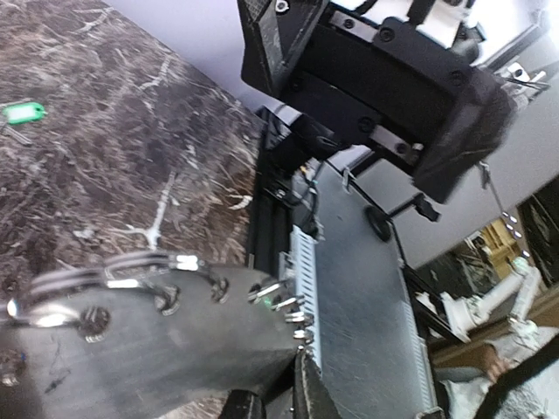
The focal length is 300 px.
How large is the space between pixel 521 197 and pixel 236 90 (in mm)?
1302

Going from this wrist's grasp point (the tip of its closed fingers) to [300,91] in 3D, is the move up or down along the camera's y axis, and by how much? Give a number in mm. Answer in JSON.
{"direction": "up", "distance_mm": 114}

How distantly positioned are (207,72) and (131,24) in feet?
0.659

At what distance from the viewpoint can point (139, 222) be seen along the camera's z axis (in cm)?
27.2

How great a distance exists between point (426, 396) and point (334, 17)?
2.164 feet

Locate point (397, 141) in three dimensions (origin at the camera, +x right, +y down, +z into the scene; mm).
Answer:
(66, -36, 145)

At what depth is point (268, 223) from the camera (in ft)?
1.400

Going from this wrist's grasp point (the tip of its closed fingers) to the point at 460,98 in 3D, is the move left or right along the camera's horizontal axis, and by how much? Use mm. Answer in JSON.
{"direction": "right", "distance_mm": 80}

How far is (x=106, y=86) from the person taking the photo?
0.333m

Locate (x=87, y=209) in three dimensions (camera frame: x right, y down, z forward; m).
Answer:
(-0.166, -0.002, 0.235)

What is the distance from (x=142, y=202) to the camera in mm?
287

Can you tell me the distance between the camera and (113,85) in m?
0.343

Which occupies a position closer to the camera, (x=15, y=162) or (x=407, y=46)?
(x=407, y=46)

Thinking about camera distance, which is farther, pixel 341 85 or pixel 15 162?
pixel 15 162

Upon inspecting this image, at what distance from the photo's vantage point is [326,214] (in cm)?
58.6

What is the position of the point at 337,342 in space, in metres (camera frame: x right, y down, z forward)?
(0.090, 0.182, 0.381)

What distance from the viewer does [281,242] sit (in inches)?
16.78

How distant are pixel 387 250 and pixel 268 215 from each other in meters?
0.452

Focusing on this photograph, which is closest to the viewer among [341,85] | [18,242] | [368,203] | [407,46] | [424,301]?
[407,46]

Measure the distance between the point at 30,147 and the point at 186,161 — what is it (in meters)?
0.199

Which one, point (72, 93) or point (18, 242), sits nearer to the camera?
point (18, 242)

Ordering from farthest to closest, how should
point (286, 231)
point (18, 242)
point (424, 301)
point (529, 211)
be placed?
point (529, 211) → point (424, 301) → point (286, 231) → point (18, 242)

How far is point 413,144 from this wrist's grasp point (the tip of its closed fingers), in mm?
124

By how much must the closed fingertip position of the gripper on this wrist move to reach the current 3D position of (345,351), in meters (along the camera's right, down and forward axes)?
(0.100, 0.144, 0.290)

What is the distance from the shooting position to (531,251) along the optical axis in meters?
4.418

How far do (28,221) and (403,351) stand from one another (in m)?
0.622

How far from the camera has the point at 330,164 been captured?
30.86 inches
